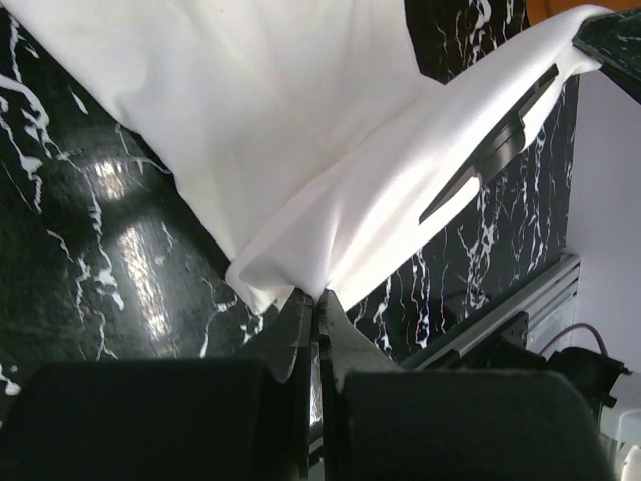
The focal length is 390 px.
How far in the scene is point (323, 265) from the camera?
140 millimetres

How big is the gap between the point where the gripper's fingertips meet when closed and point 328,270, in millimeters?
14

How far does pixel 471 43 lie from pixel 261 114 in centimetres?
25.7

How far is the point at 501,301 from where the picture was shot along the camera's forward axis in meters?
0.545

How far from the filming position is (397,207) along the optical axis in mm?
165

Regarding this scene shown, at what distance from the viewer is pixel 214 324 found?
0.902ft

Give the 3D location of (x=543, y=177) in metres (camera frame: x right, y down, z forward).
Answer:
(0.315, -0.094, 0.552)

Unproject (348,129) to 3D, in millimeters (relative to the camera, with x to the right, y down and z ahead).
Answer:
(20, -88, 300)

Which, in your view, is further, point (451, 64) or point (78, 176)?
point (451, 64)

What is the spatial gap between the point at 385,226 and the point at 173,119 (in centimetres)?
14.9

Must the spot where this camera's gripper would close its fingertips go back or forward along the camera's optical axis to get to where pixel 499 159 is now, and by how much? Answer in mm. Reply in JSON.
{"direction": "forward", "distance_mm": 52}

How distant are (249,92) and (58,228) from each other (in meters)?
0.139

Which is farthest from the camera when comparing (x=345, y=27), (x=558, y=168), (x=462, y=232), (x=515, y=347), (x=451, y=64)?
(x=558, y=168)

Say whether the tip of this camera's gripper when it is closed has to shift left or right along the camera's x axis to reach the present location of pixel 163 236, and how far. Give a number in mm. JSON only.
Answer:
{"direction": "left", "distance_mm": 96}

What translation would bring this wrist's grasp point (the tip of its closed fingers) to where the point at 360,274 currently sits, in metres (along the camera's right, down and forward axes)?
(0.017, -0.008, 0.005)

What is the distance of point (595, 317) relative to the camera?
0.726 metres

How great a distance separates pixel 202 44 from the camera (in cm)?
23.2

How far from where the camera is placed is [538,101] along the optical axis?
0.687 ft

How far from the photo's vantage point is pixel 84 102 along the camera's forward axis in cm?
20.2

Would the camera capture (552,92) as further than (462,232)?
No

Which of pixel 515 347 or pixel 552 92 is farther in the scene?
pixel 515 347

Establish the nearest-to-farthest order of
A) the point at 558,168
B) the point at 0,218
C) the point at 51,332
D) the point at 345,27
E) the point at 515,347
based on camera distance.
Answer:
the point at 0,218, the point at 51,332, the point at 345,27, the point at 515,347, the point at 558,168

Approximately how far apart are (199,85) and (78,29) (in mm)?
65

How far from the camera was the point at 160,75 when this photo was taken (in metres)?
0.222

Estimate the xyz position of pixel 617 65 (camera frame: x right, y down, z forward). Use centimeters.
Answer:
(15.5, -9.4, 20.3)

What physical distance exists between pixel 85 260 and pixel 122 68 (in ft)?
0.351

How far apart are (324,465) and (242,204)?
212 millimetres
